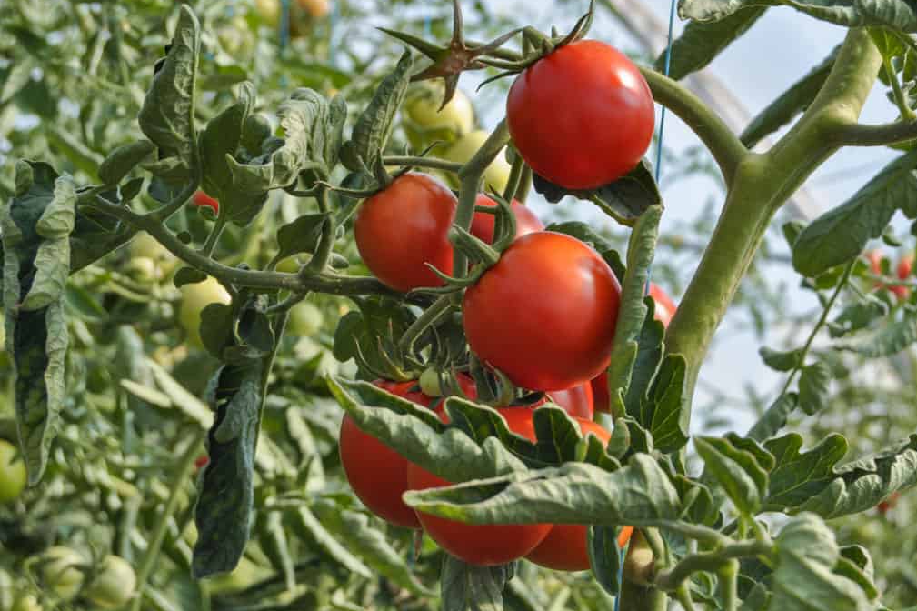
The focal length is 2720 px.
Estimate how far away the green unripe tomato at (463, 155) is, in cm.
161.3
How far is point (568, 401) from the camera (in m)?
1.119
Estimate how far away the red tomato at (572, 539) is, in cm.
107.4
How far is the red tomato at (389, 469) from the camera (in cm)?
110.2
